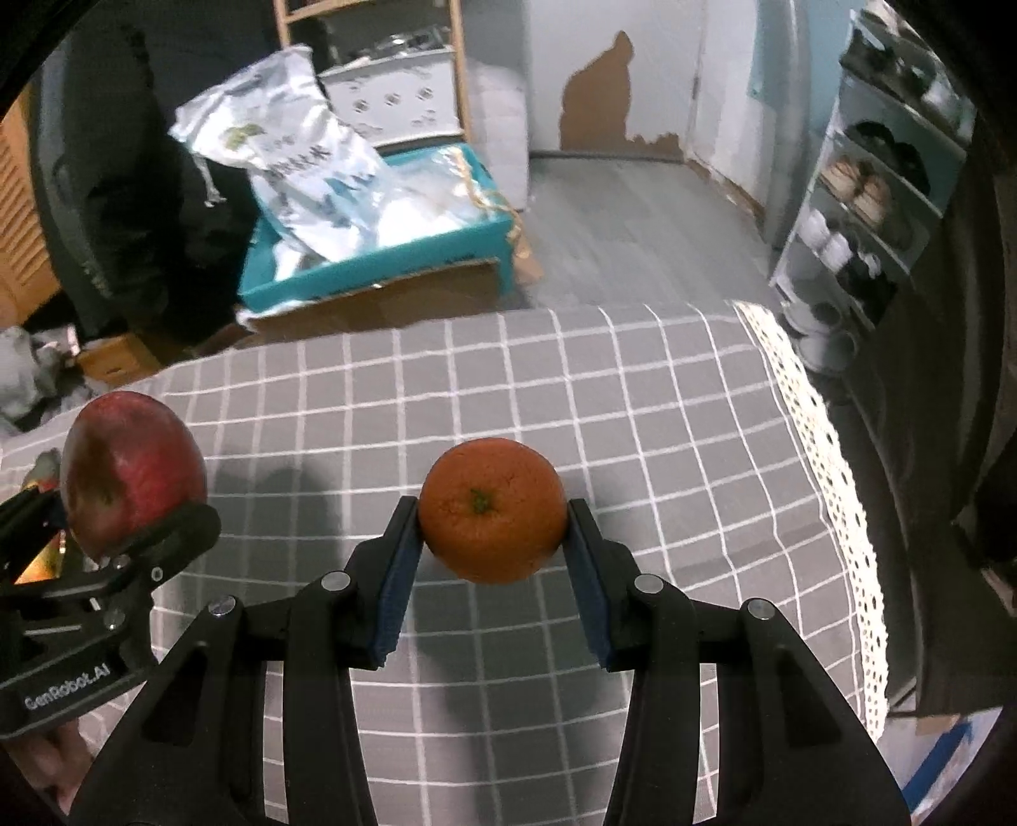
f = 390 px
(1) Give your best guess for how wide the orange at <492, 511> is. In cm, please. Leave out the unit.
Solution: 4.0
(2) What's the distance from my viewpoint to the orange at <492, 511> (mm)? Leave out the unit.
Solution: 96
